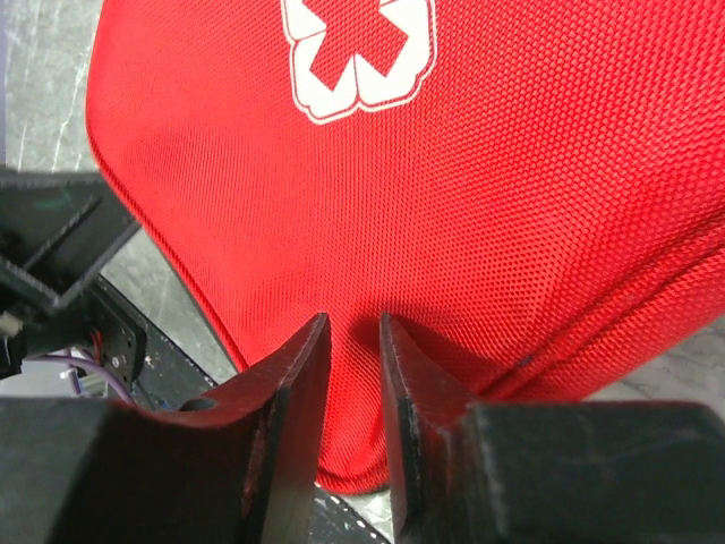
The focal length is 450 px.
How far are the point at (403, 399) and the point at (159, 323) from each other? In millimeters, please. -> 363
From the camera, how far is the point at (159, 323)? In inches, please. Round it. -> 15
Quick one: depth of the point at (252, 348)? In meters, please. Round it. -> 0.18
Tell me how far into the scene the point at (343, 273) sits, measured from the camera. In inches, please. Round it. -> 6
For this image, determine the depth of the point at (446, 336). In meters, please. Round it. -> 0.13
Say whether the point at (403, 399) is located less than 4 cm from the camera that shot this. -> no
